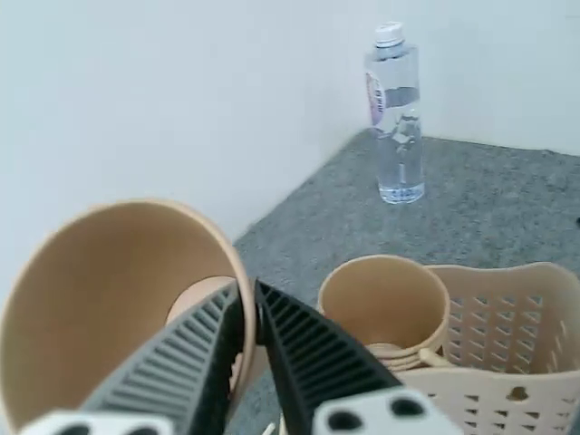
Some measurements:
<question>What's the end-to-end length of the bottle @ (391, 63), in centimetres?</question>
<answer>around 23.0 centimetres</answer>
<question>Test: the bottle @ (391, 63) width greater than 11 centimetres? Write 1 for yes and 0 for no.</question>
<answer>0</answer>
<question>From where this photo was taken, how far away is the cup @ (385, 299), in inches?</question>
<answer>Depth: 11.1 inches.</answer>
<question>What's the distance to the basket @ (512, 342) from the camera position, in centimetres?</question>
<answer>About 28.9 centimetres from the camera.</answer>
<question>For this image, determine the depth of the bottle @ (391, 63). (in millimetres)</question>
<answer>It's 464 millimetres away.</answer>
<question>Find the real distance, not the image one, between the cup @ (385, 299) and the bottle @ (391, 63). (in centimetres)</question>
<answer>Somewhere around 29.8 centimetres.</answer>
